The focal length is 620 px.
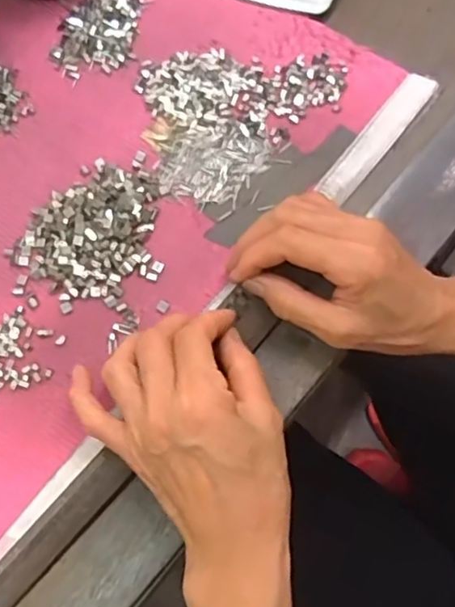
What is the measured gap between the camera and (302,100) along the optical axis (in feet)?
1.415

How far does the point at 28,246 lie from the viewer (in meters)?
0.391

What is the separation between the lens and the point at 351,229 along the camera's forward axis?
34.4 cm

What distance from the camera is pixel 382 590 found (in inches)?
21.34

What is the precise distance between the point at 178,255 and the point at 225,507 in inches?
6.41

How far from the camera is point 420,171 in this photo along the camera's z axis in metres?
0.423

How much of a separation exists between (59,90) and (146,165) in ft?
0.310

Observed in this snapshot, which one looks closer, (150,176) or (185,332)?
(185,332)

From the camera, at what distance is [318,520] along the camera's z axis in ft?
1.866

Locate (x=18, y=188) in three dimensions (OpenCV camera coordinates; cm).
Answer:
(-14.4, -7.9, 41.0)

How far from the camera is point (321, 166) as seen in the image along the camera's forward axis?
418mm

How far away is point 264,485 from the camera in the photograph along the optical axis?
29.9 centimetres

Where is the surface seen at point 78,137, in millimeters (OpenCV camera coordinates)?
(-105, -117, 424)

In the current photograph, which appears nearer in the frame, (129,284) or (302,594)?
(129,284)

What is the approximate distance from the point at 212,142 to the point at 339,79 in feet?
0.334

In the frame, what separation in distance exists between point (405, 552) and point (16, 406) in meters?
0.370

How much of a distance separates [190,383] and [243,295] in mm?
88

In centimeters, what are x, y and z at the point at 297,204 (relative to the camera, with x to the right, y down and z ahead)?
(3.9, -5.7, 35.7)

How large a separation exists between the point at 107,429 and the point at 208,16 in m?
0.316

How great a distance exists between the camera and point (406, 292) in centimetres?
33.7

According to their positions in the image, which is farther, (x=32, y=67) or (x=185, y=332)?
(x=32, y=67)

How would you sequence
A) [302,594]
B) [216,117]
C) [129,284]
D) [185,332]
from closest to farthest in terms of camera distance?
[185,332] < [129,284] < [216,117] < [302,594]

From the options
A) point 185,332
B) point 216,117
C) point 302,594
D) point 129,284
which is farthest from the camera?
point 302,594
